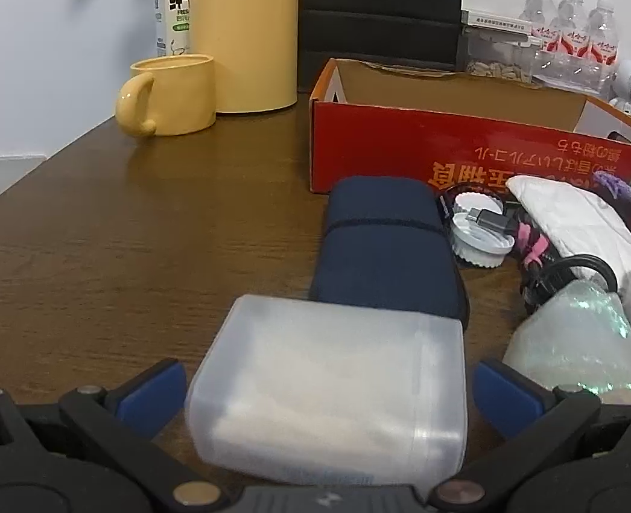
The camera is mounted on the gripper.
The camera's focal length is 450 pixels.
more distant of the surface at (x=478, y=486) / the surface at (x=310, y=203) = surface at (x=310, y=203)
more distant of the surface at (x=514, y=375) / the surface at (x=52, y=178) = surface at (x=52, y=178)
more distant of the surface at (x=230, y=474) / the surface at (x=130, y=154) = surface at (x=130, y=154)
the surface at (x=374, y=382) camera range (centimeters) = 13
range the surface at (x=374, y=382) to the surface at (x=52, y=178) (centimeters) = 37
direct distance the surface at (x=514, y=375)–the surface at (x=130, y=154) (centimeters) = 41
